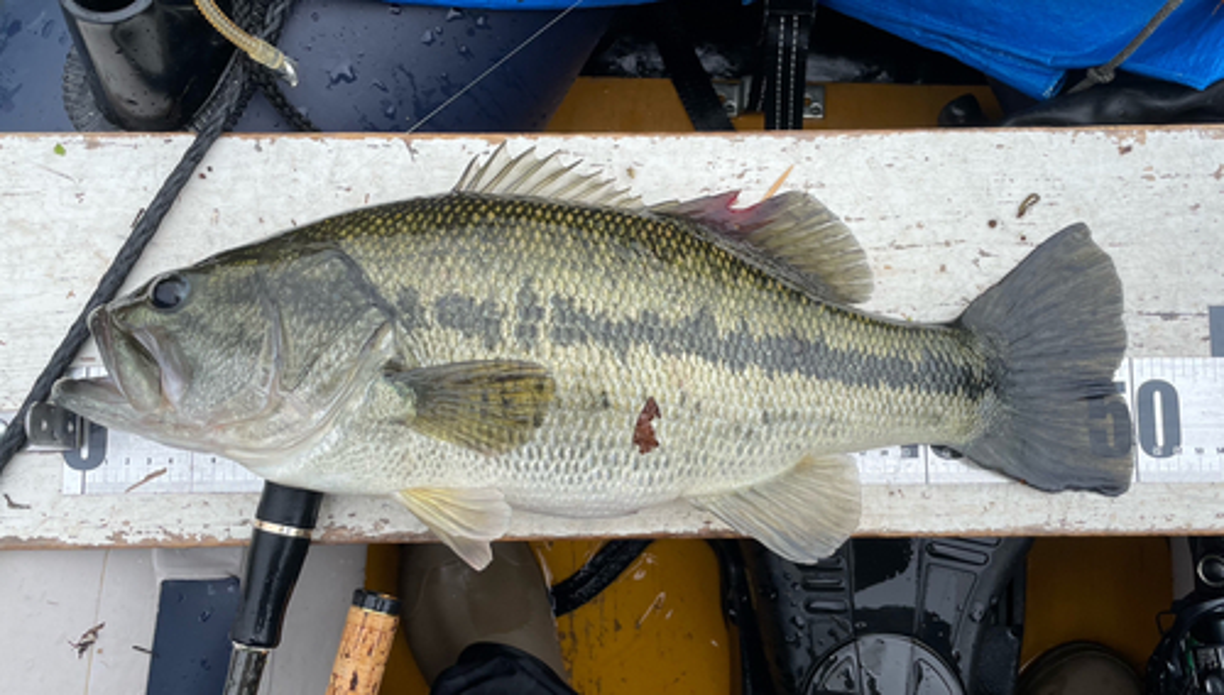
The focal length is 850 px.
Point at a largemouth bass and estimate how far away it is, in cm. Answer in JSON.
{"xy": [603, 360], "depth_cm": 35.8}
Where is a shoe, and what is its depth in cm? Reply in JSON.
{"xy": [476, 605], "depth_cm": 60.2}
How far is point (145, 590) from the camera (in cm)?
46.7
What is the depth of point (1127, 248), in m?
0.466
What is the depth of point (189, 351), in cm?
34.9
